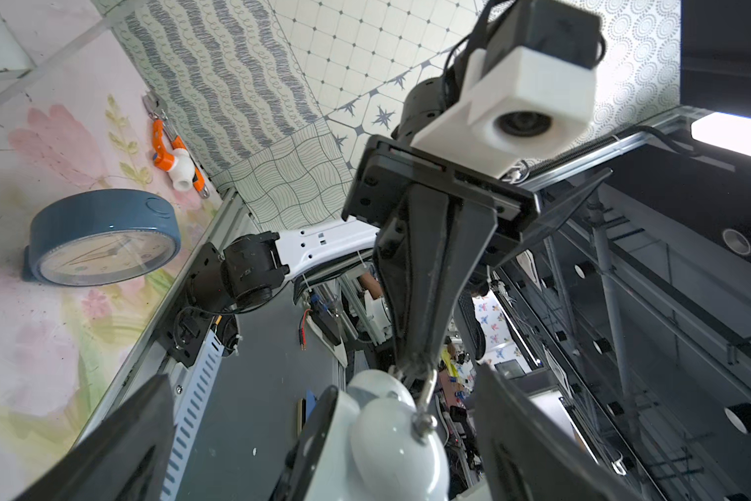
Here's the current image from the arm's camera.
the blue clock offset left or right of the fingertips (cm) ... 18.6 to the left
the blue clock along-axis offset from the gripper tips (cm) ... 18.0
